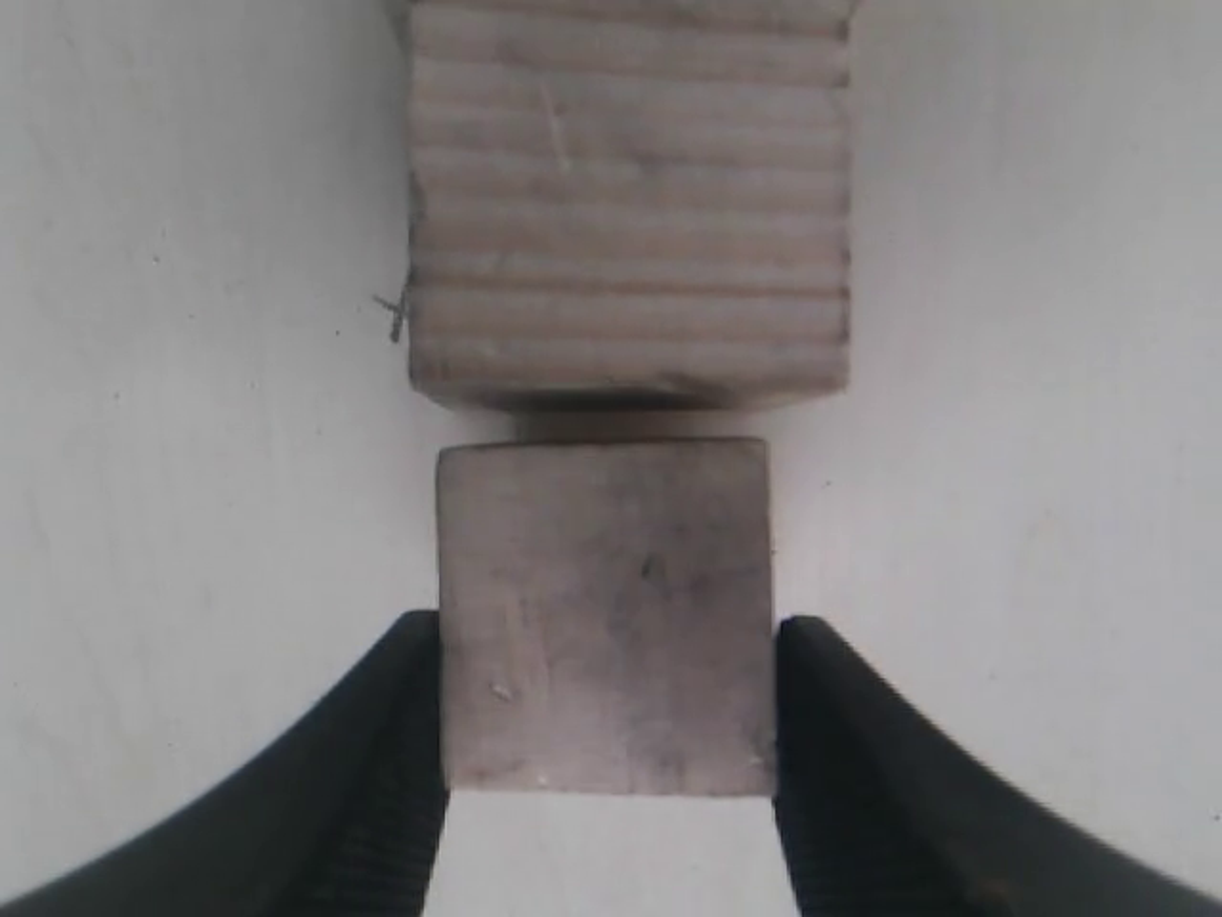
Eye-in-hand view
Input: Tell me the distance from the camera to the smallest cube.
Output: about 10.9 centimetres
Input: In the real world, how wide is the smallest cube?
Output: about 3.8 centimetres
